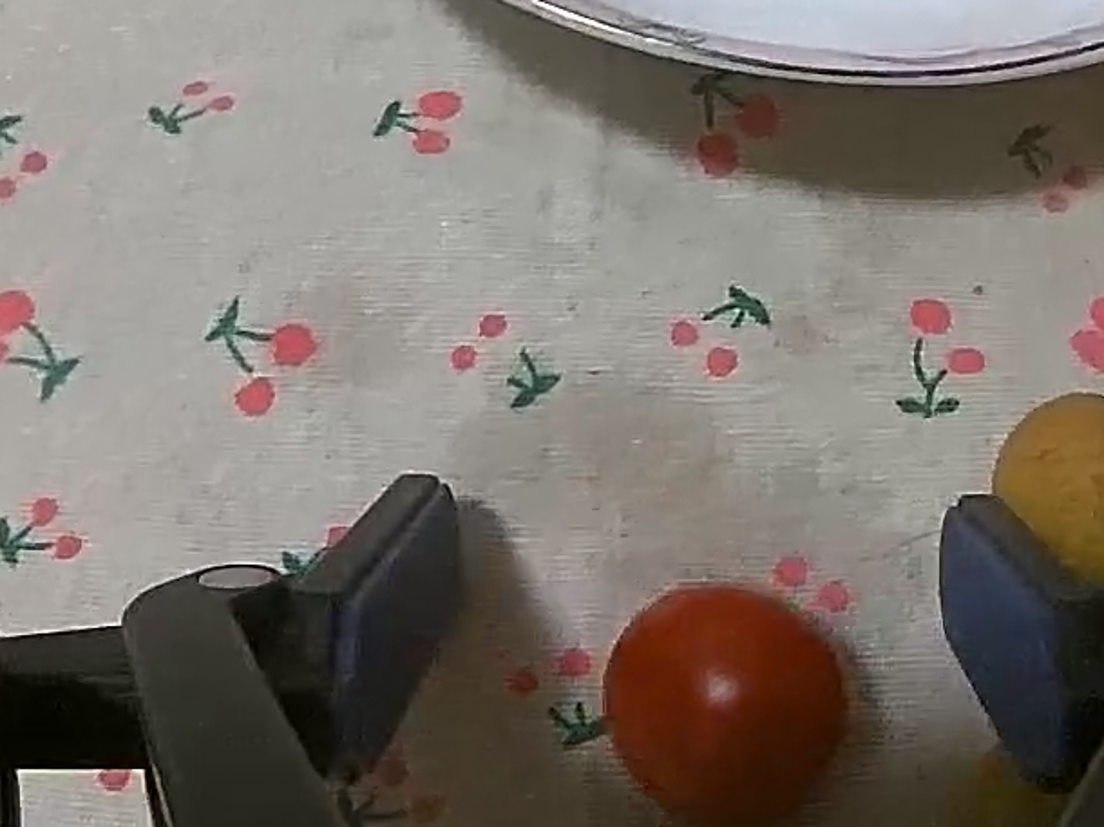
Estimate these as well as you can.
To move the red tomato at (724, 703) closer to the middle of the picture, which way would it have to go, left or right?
Left
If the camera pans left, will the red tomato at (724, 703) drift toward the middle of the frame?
No
